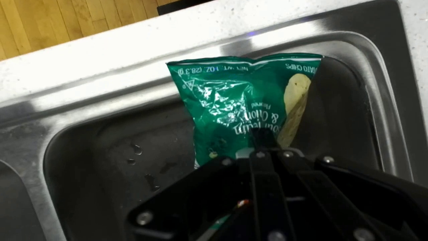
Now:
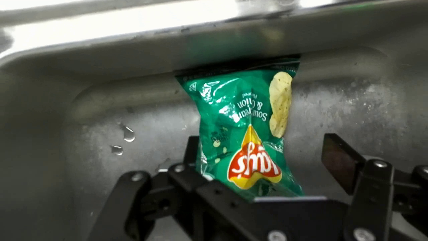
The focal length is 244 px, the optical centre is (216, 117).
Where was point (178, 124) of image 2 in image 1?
[171, 138]
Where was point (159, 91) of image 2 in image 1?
[154, 118]
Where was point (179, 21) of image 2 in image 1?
[160, 96]
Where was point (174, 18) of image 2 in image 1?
[157, 95]
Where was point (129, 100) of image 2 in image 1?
[134, 127]
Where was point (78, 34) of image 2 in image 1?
[103, 112]
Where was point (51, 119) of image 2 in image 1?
[86, 151]
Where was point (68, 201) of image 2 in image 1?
[105, 201]
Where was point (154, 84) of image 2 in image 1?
[150, 114]
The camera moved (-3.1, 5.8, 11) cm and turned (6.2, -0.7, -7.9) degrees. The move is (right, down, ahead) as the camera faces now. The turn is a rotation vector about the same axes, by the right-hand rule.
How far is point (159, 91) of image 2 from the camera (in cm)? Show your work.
In image 1: (154, 118)
Lens distortion: small
Without the rotation = (154, 118) rotated by (-6.2, 0.7, 7.9) degrees = (156, 136)
Disparity in y = 136 - 91 = 45 px
Pixels from centre = 136 - 117 = 19 px
Depth = (focal length * move down - pixels from centre * move ahead) / disparity = (244 * 5.8 - 19 * 11) / 45 = (1415.2 - 209) / 45 = 1206.2 / 45 = 26.8 cm
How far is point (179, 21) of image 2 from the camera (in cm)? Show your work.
In image 1: (160, 96)
Lens distortion: small
Without the rotation = (160, 96) rotated by (-6.2, 0.7, 7.9) degrees = (165, 115)
Disparity in y = 115 - 21 = 94 px
Pixels from centre = 115 - 117 = -2 px
Depth = (focal length * move down - pixels from centre * move ahead) / disparity = (244 * 5.8 - (-2) * 11) / 94 = (1415.2 - (-22)) / 94 = 1437.2 / 94 = 15.3 cm
